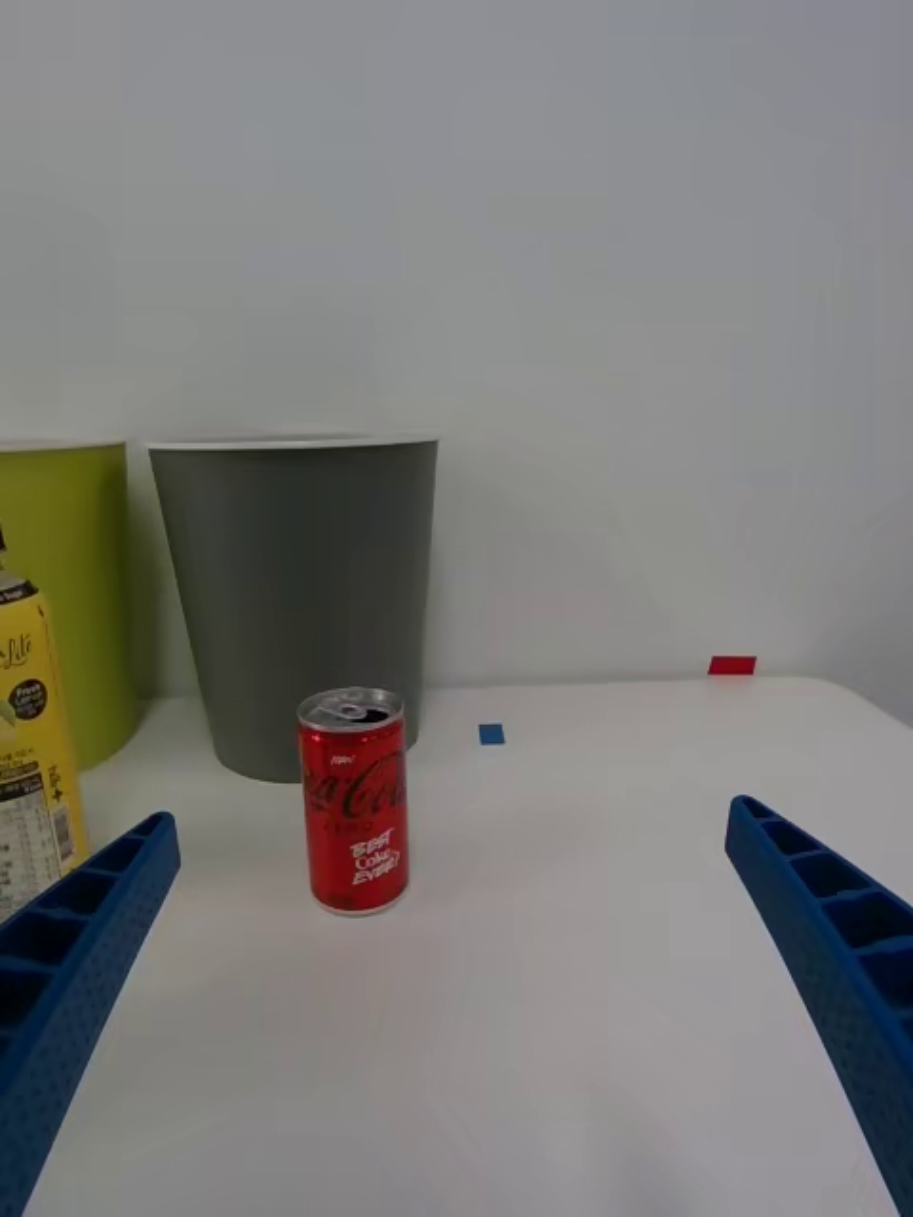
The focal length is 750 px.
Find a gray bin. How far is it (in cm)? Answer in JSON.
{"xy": [280, 577], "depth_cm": 46.6}
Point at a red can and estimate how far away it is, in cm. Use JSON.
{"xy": [352, 757], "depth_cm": 35.3}
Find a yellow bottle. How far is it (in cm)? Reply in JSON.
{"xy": [42, 826], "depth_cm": 36.8}
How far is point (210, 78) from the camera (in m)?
0.54
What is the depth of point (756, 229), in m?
0.60
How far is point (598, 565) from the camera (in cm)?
67.4
